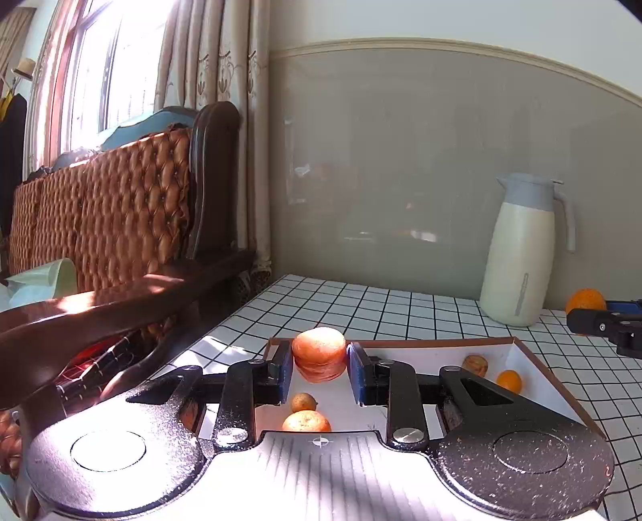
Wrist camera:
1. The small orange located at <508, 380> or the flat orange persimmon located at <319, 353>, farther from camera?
small orange
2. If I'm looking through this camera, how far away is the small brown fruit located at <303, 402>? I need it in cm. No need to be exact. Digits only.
27
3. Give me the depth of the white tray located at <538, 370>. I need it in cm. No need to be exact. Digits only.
28
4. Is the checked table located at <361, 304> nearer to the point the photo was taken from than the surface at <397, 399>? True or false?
false
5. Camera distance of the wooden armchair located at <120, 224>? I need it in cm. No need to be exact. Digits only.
59
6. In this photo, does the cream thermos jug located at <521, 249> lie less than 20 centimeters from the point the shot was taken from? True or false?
false
